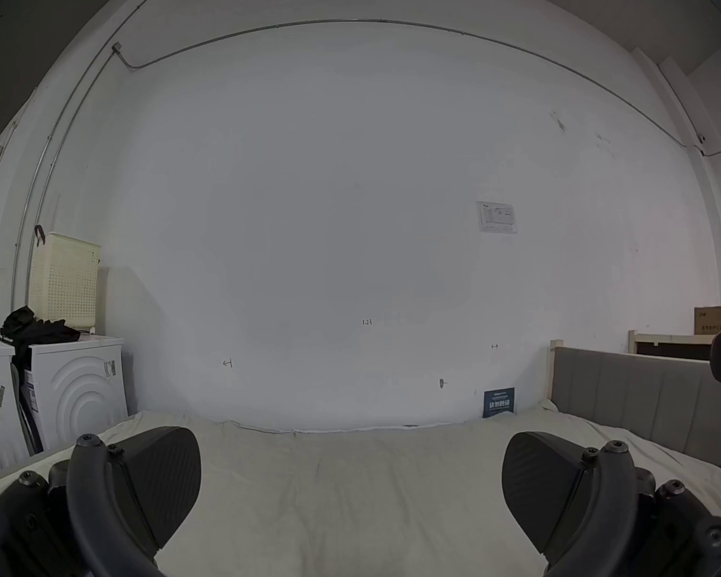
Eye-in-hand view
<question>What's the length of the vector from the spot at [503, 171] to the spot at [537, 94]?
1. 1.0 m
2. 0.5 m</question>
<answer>1. 1.0 m</answer>
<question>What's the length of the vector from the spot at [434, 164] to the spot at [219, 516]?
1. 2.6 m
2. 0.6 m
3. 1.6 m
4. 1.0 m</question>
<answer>3. 1.6 m</answer>
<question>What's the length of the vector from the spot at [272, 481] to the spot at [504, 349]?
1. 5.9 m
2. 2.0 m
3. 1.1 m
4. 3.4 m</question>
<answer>3. 1.1 m</answer>
